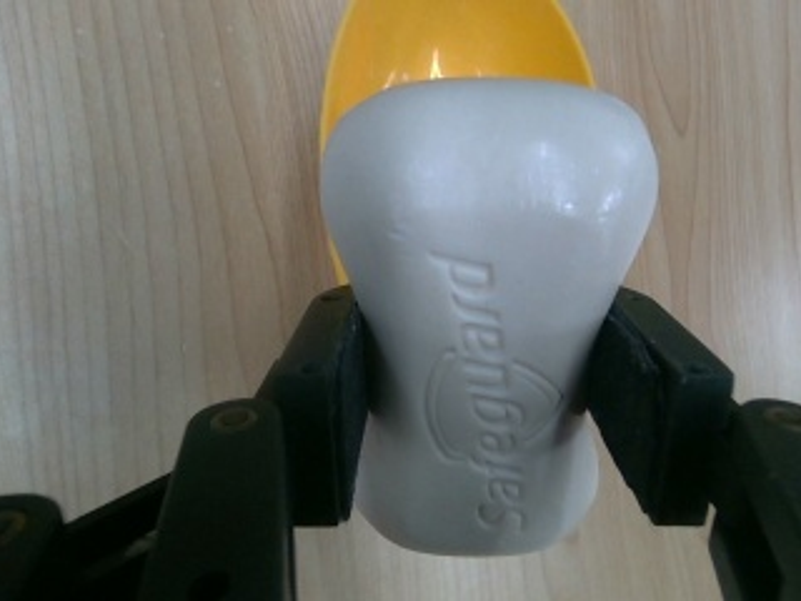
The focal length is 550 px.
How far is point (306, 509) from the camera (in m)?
0.073
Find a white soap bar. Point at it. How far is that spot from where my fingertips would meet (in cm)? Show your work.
Where the fingertips would meet: pixel (477, 331), depth ≈ 11.2 cm
White soap bar: pixel (489, 174), depth ≈ 7.4 cm
Ahead = object depth - fingertip depth = 7.4 - 11.2 = -3.8 cm
Right of the fingertips ≈ -0.1 cm
Down from the fingertips ≈ -2.4 cm
Distance = √(ahead² + right² + down²) = √((-3.8)² + (-0.1)² + (-2.4)²) = 4.5 cm
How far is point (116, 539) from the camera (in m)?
0.063
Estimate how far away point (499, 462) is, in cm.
8.3
